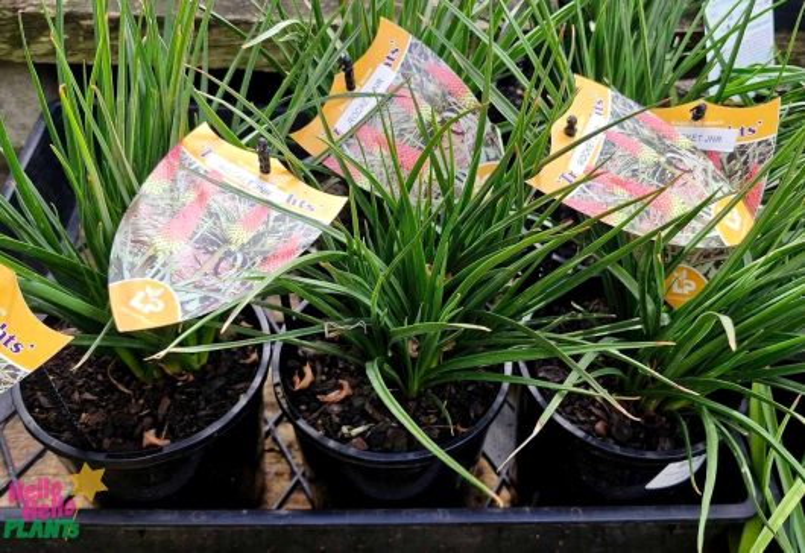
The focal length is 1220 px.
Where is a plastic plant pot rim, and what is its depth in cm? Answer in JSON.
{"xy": [158, 451], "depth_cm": 67.6}
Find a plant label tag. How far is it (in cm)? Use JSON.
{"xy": [210, 231], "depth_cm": 62.7}
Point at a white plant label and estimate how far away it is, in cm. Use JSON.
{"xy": [711, 139], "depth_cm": 73.4}
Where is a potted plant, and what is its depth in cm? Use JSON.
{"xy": [419, 309], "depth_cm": 65.6}
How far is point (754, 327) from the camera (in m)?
0.67
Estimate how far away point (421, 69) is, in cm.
72.8
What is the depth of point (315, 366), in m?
0.73
